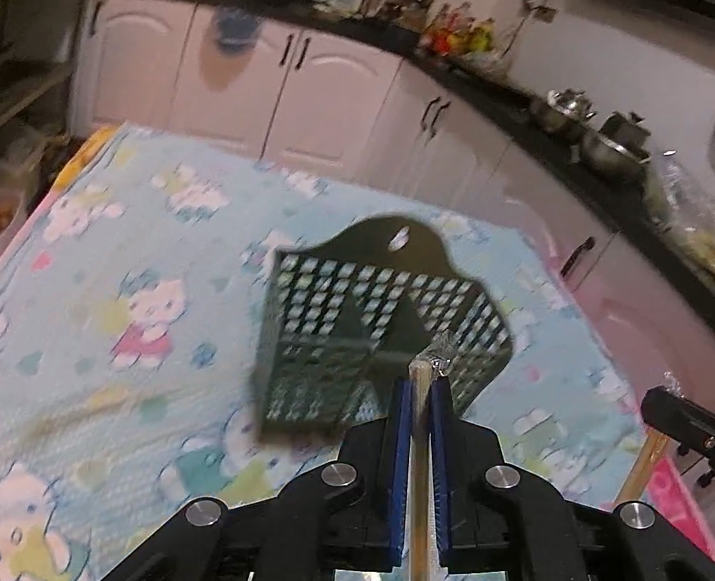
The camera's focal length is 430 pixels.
Q: Work out how far point 348,4 is from the camera's viewpoint. Round it.
A: 174 centimeters
Q: Work out how far point 398,339 is from the camera's viewpoint. Round it.
A: 34 centimeters
Q: Work out how far point 488,566 is from the camera's viewpoint. Round it.
A: 6 centimeters
Q: Work out how far point 341,105 is from the camera's viewpoint. Round it.
A: 160 centimeters
Q: Work out how far point 690,236 is from the camera's viewpoint. Round it.
A: 53 centimeters
Q: Work out how far point 486,244 is from the camera's viewpoint. Round it.
A: 71 centimeters
Q: Estimate how far from the lens point 481,29 is. Round it.
A: 172 centimeters
